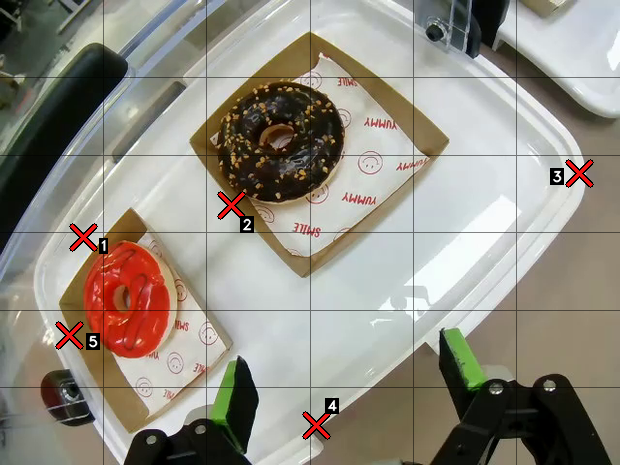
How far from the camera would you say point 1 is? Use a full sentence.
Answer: Relative to the camera, point 1 sits at a depth of 12 in.
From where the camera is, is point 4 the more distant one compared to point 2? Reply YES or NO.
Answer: NO
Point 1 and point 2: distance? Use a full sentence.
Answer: Point 1 and point 2 sit about 6 in from each other.
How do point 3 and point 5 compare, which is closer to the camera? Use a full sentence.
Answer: Point 3 and point 5 differ in depth, and the closer of them is point 3.
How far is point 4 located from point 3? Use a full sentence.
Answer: From point 4 to point 3 it is 10 in.
